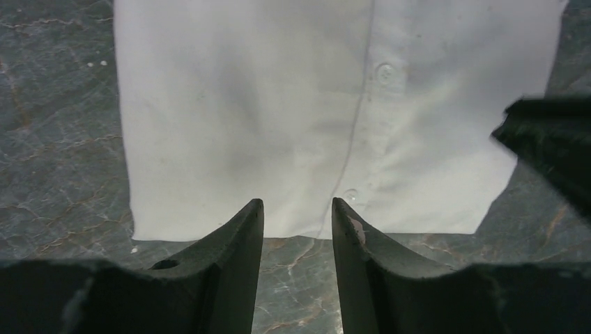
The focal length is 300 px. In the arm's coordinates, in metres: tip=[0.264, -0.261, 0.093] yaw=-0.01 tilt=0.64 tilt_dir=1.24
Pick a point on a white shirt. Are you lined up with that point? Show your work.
White shirt: at (302, 102)
Where the gripper would land if it went straight down: (281, 179)
Offset right in the picture ≈ 0.013 m
Offset up in the picture ≈ 0.047 m
Picture right, in the arm's axes = (cos(yaw), sin(yaw)) = (cos(-0.01), sin(-0.01)) = (1.000, -0.010)
Picture up, in the arm's axes = (-sin(yaw), cos(yaw)) = (0.010, 1.000)
Move = offset right × picture right + offset up × picture up = 0.013 × (1.000, -0.010) + 0.047 × (0.010, 1.000) = (0.013, 0.047) m
New position = tip + move = (0.264, -0.261) + (0.013, 0.047) = (0.277, -0.214) m
Distance to move = √(0.013² + 0.047²) = 0.049 m
Lined up (within 0.02 m)? 0.049 ≥ 0.02, so no
